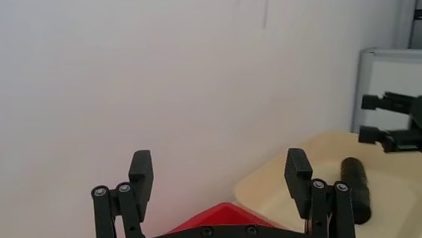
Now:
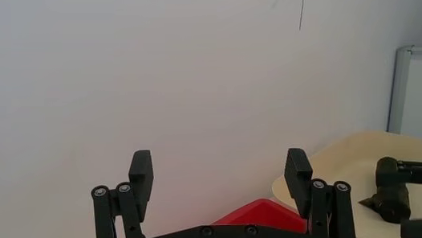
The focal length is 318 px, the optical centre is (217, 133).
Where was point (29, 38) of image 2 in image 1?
out of view
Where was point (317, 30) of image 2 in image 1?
[282, 29]
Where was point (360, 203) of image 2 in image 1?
hidden
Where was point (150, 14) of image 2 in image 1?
[102, 8]
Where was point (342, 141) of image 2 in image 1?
[307, 142]
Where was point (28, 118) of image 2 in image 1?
out of view
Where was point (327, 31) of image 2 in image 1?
[292, 31]
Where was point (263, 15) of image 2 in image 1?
[226, 13]
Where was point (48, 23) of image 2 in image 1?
out of view
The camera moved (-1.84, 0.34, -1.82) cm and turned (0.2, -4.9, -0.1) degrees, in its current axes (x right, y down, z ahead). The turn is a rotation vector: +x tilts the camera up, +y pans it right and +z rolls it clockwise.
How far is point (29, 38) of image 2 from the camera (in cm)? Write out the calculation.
In image 1: out of view, so can't triangulate
Estimated depth: about 31.7 cm
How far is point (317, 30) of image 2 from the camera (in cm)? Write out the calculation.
In image 1: (282, 29)
Lens distortion: small
Without the rotation = (282, 29) rotated by (-0.2, 4.9, 0.1) degrees = (311, 28)
Disparity in x = 311 - 317 = -6 px, too small to triangulate
Estimated depth: about 60.8 cm
